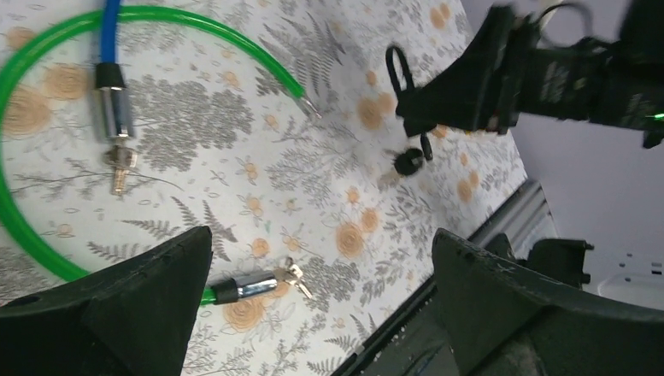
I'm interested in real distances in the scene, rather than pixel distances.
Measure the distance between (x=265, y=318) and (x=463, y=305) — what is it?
10.74 inches

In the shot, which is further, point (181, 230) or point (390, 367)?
point (390, 367)

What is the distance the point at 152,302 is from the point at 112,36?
278 millimetres

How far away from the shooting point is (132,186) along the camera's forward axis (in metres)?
0.30

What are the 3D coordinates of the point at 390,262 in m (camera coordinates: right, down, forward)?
(0.074, 0.095, 0.468)

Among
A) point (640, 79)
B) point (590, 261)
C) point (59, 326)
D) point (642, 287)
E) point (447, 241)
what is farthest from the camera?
point (590, 261)

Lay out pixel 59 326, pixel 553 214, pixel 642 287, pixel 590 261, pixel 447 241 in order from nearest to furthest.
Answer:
pixel 59 326
pixel 447 241
pixel 642 287
pixel 590 261
pixel 553 214

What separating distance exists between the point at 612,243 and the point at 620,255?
348mm

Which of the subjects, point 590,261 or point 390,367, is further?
point 590,261

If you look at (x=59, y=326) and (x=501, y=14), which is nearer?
(x=59, y=326)

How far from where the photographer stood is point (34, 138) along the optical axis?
10.36 inches

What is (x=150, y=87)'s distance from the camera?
1.056ft

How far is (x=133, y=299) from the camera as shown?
8.8 cm

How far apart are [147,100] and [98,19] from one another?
0.239 ft

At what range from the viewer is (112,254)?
0.921 feet

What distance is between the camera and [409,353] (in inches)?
17.95

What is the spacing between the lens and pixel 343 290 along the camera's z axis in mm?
414

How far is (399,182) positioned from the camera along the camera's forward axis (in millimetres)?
504

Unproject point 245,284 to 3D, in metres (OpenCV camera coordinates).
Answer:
(-0.076, 0.086, 0.323)

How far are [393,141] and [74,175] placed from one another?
0.37m

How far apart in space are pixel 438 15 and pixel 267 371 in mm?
620

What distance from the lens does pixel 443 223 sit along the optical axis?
548 millimetres

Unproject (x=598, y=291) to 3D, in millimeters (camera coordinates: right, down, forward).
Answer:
(323, 126, 447)
